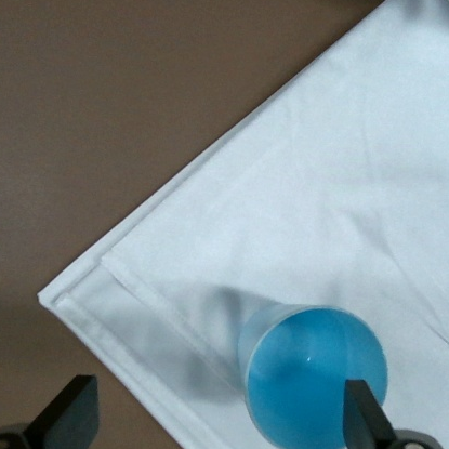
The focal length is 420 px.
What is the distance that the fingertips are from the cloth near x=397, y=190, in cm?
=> 20.4
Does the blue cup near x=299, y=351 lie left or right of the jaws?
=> right
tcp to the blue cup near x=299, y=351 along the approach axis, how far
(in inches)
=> 4.4
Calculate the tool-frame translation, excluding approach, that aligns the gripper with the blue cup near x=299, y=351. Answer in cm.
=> right: 4.4, down: 2.1
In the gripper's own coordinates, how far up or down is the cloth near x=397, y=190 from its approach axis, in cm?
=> up: 8.5
